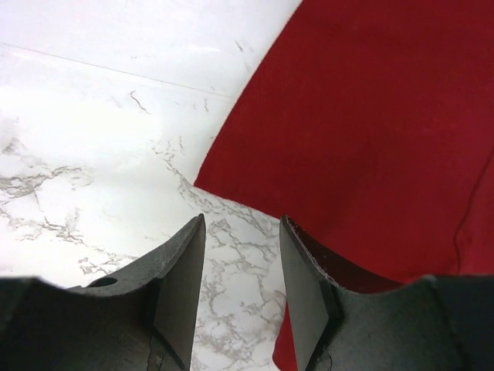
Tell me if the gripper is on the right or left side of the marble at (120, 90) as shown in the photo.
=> Right
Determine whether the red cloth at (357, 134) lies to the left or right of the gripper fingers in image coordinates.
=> Right
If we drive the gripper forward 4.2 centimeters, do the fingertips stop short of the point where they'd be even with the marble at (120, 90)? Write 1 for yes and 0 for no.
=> 1
